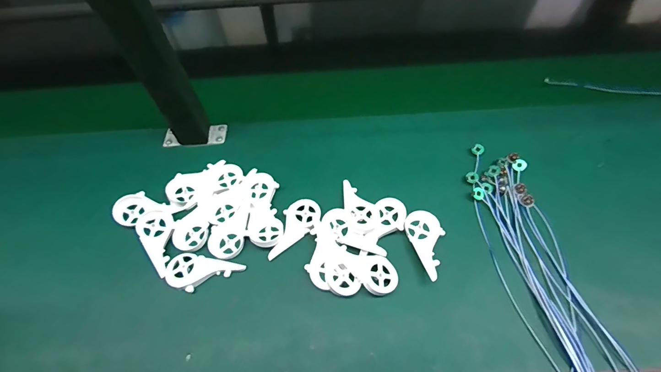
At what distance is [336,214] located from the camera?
0.44 metres

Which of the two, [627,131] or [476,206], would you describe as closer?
[476,206]

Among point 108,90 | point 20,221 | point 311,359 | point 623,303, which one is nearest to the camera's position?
point 311,359

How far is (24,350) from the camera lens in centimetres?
36.8

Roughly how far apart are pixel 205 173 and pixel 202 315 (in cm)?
20.3

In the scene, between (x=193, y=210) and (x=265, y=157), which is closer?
(x=193, y=210)

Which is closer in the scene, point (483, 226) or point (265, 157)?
point (483, 226)

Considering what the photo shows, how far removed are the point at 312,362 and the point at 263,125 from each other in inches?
14.38

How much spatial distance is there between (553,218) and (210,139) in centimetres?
53.2

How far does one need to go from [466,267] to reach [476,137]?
220mm

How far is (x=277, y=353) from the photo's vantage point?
35.3cm

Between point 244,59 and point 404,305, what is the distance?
129.8 cm

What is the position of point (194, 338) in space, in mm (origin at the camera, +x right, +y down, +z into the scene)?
(-156, 176, 367)

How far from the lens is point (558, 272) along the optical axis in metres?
0.39

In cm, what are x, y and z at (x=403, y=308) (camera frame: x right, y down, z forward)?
(8.6, 14.4, 37.5)

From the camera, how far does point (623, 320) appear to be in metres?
0.37

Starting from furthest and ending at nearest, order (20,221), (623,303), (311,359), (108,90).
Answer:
(108,90)
(20,221)
(623,303)
(311,359)

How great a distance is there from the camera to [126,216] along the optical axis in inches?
17.56

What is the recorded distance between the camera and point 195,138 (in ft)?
1.72

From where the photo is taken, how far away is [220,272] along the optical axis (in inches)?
15.85

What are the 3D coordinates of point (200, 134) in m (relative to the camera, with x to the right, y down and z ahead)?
(-0.212, -0.085, 0.521)

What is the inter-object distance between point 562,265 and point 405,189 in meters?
0.21

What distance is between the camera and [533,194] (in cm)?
46.8
